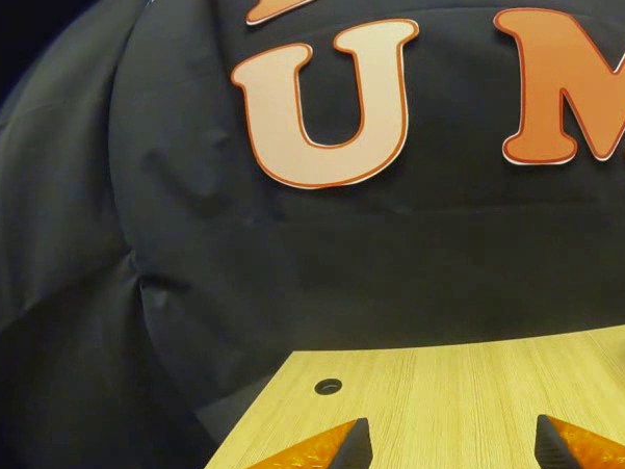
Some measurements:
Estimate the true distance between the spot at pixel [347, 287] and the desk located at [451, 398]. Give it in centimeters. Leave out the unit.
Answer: 28.1
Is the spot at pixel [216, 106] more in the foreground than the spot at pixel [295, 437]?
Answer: no
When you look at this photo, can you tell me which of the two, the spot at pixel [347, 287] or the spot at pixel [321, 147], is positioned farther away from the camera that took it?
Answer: spot at pixel [347, 287]
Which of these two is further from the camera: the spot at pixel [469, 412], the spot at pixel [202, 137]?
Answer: spot at pixel [202, 137]
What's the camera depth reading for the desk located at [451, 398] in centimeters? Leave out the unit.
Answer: 43.5
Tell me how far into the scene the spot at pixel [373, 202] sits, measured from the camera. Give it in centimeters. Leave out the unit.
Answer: 50.9
